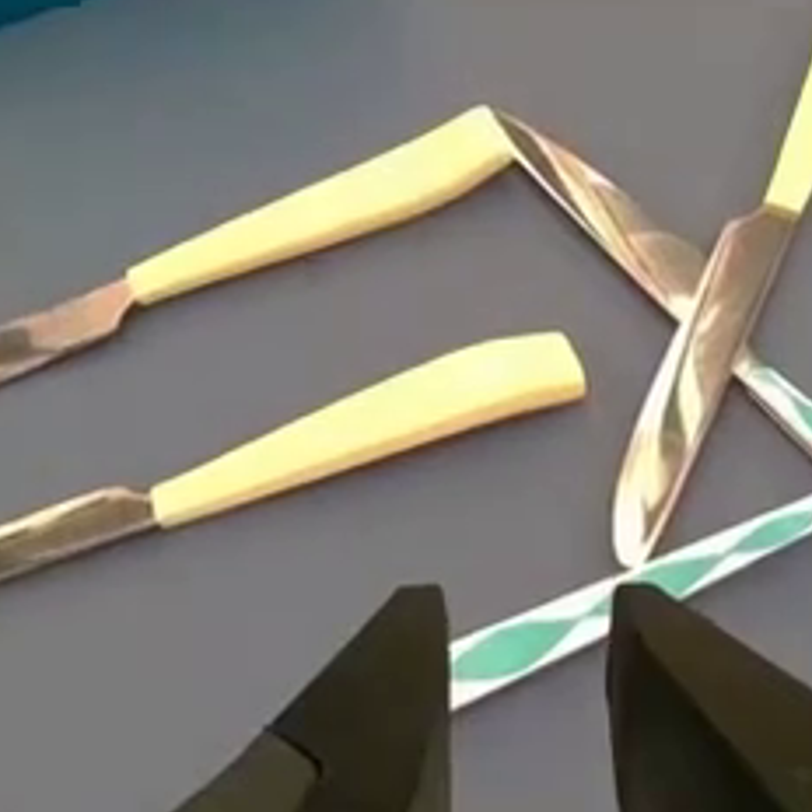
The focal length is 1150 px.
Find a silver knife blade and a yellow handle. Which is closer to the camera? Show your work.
Silver knife blade: pixel (47, 334), depth ≈ 31.0 cm
Yellow handle: pixel (498, 379), depth ≈ 27.7 cm
Compare the depths: 27.7 < 31.0
Answer: yellow handle
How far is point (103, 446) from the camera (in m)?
0.294
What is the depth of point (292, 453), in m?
0.278
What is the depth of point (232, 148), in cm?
33.7
